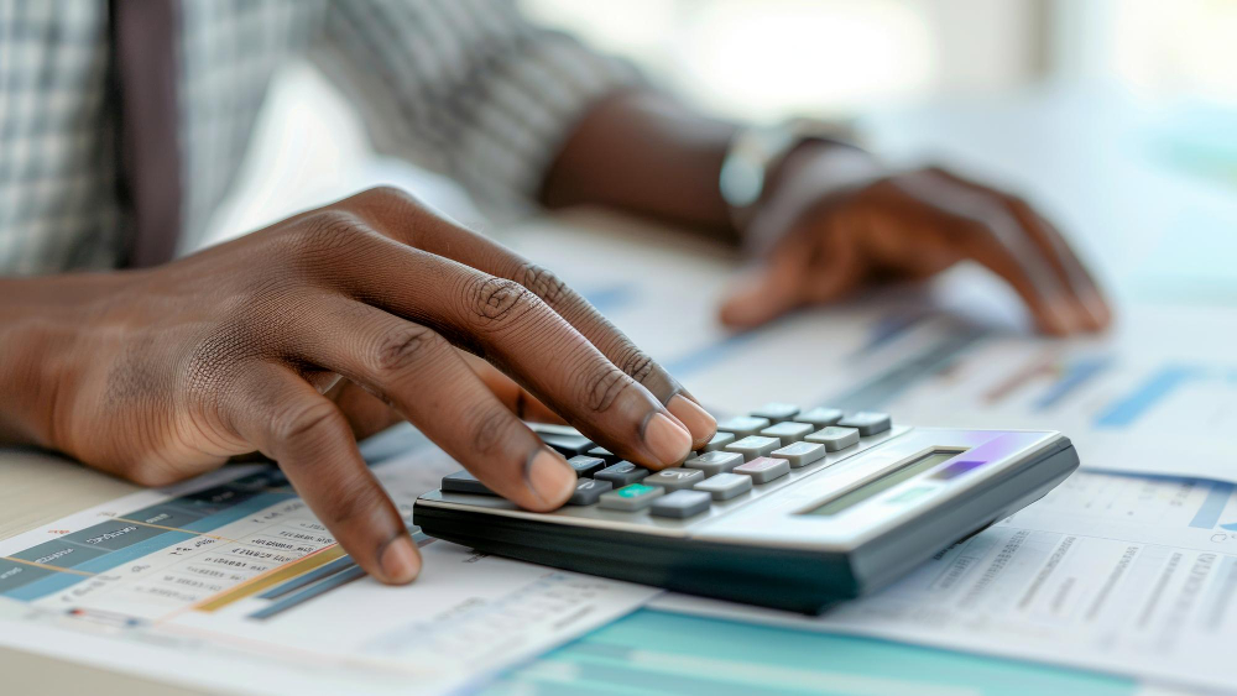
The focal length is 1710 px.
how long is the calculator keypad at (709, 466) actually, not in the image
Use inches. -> around 4.1 inches
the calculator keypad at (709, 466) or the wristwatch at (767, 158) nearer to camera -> the calculator keypad
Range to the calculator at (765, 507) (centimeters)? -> around 36.0 centimeters
